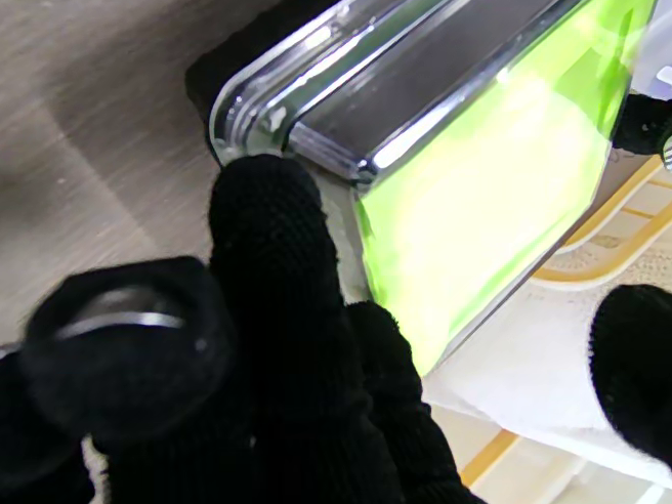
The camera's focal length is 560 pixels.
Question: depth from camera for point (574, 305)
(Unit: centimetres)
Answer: approx. 42.1 centimetres

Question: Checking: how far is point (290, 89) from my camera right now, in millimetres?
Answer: approx. 130 millimetres

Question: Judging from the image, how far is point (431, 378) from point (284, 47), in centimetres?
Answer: approx. 32.2 centimetres

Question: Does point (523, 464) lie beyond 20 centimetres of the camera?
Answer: yes

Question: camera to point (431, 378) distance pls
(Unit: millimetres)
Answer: approx. 411 millimetres

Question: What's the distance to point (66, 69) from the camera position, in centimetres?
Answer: approx. 12.4 centimetres

